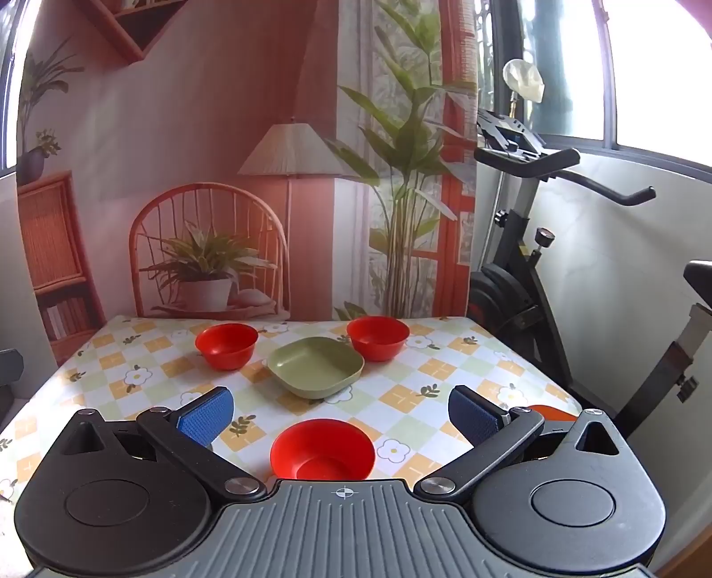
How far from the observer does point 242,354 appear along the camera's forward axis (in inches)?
21.88

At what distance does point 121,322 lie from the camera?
0.735m

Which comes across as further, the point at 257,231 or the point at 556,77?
the point at 556,77

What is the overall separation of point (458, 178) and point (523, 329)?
1.471ft

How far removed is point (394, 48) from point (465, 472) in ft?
2.968

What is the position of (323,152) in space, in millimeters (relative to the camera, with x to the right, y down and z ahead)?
(-42, -373, 721)

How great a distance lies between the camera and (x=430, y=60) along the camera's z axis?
2.174ft

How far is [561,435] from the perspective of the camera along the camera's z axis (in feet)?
0.250

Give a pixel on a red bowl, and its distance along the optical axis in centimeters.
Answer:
(322, 450), 40.1 centimeters

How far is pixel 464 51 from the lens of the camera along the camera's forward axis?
658mm

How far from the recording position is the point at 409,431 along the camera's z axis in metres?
0.449

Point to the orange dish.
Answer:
(552, 412)

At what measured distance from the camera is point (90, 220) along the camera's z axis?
640mm

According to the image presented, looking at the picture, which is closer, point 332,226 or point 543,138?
point 332,226

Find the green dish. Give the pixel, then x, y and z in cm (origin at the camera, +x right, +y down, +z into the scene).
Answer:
[316, 367], at (-4.6, 10.2, 59.4)

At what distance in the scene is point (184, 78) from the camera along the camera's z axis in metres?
0.558

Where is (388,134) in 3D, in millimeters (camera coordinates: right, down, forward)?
(115, -435, 736)

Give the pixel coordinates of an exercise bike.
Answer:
(531, 263)

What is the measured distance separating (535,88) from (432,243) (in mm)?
867

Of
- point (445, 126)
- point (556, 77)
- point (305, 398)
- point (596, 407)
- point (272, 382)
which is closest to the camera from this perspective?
point (305, 398)

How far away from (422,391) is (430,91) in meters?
0.727
